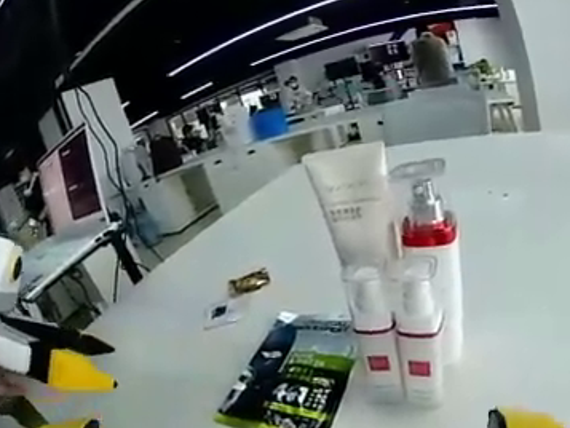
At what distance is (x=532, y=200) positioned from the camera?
453 millimetres

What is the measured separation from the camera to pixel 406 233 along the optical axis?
0.214 meters

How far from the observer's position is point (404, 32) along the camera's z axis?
473.5 centimetres

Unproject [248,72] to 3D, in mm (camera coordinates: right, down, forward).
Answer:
(-644, -2517, 5553)

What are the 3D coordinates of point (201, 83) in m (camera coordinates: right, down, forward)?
(-1.435, -2.322, 5.479)

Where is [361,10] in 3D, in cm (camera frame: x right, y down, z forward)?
(122.5, -348.4, 480.5)

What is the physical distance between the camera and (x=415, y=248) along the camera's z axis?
0.207m

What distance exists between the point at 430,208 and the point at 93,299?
221.7cm

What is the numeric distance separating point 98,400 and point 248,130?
114.98 inches

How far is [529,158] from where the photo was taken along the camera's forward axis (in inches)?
25.14

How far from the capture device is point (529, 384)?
18.4 cm

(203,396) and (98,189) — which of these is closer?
(203,396)

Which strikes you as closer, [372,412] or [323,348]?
[372,412]

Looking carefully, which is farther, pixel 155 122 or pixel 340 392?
pixel 155 122

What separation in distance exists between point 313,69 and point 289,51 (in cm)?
52.4

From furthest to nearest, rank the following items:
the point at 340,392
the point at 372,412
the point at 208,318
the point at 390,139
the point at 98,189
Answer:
1. the point at 390,139
2. the point at 98,189
3. the point at 208,318
4. the point at 340,392
5. the point at 372,412

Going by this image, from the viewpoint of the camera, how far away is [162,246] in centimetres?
357.3

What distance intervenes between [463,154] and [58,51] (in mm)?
947

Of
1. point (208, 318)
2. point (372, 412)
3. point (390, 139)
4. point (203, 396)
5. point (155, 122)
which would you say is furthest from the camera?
point (155, 122)

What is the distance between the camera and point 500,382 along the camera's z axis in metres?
0.199

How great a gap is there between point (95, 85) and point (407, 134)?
4.599 meters

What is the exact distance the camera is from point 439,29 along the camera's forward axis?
4.525 meters

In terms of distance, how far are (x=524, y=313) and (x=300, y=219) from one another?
49.4 cm
